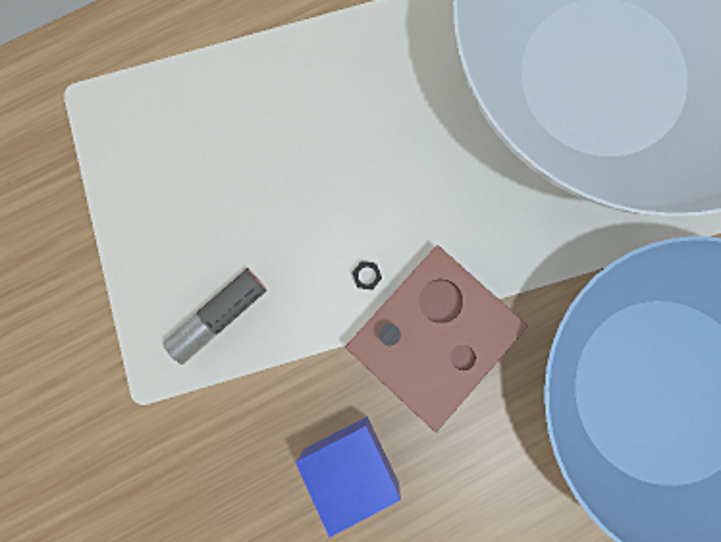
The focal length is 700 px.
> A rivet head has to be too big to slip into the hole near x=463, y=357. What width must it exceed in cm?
1.5 centimeters
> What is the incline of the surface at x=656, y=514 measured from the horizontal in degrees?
59 deg
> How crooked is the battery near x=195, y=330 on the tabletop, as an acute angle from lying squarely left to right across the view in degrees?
42 deg
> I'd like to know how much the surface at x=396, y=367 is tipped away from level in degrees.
0 deg
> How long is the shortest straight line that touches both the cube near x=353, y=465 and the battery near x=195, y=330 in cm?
8.3 centimeters
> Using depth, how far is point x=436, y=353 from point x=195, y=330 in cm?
13.9 centimeters
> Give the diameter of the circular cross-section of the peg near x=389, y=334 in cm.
1.2 centimeters
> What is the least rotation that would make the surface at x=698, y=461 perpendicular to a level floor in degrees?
90 deg
